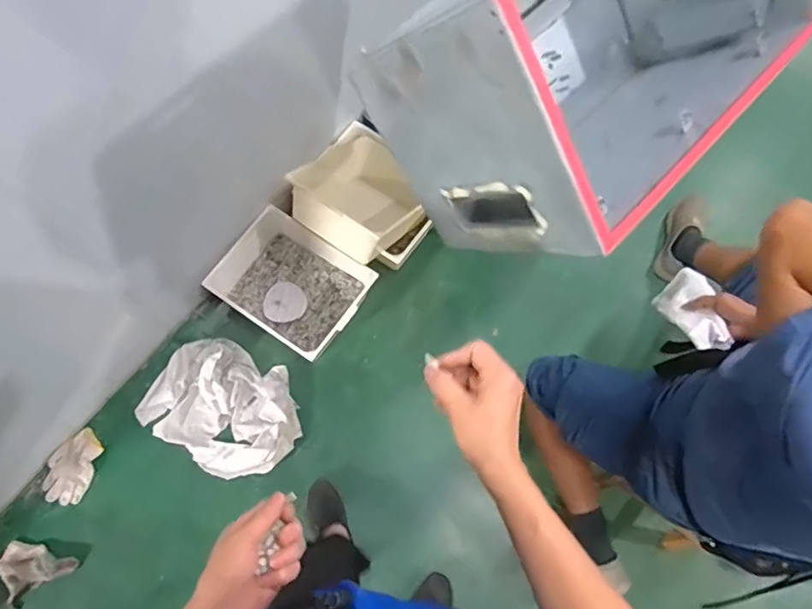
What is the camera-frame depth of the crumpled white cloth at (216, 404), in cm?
141.7
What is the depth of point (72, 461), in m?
1.392
